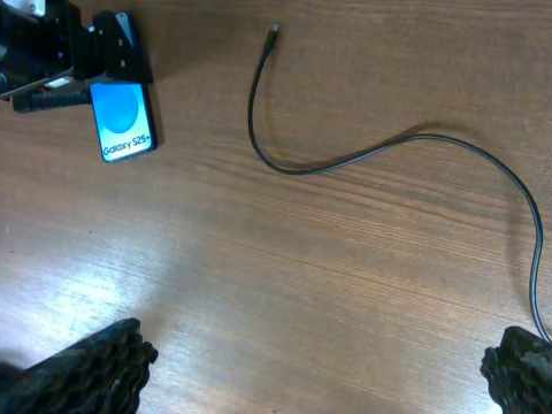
Operator: Which way is the phone at pixel (121, 99) from the gripper, left or right?
Robot: left
Operator: What is the forward (approach-axis) distance from the jaw tips to the phone at pixel (121, 99)? Answer in cm. Round it.
Robot: 35 cm
